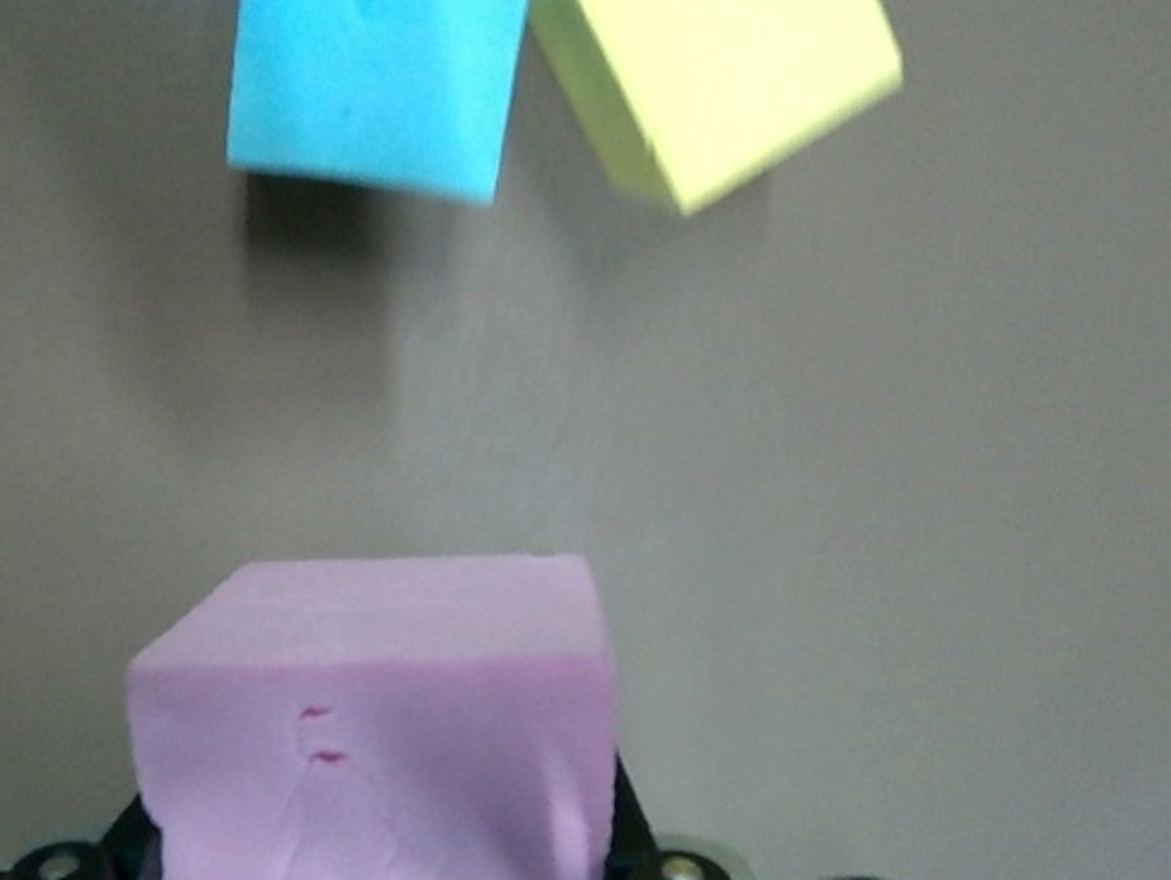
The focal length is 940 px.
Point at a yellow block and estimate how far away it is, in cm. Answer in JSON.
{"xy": [716, 30], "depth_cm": 20.6}
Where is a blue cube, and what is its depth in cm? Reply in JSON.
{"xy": [384, 6], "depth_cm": 20.1}
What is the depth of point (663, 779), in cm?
35.4
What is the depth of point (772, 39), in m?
0.209
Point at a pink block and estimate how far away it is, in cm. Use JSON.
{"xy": [379, 741], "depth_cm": 11.2}
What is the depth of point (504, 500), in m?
0.307
